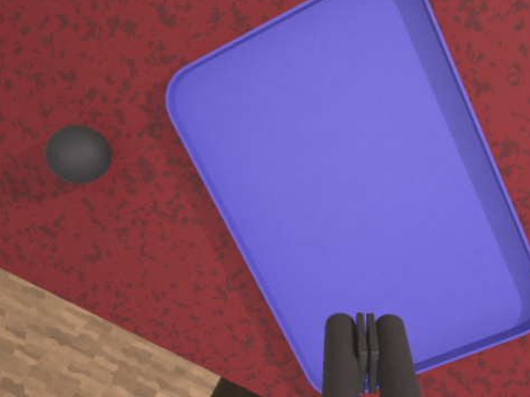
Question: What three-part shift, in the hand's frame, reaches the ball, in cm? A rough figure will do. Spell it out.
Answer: left nineteen centimetres, then up two centimetres, then forward seventeen centimetres

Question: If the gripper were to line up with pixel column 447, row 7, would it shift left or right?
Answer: right

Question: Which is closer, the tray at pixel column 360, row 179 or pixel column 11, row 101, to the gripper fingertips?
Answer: the tray

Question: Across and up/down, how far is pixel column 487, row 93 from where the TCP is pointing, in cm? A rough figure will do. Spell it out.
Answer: right ten centimetres, then up five centimetres

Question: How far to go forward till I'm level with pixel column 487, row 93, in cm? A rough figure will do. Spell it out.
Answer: twenty centimetres

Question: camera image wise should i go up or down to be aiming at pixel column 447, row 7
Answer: up

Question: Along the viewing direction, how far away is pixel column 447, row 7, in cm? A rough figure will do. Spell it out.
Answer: thirty centimetres

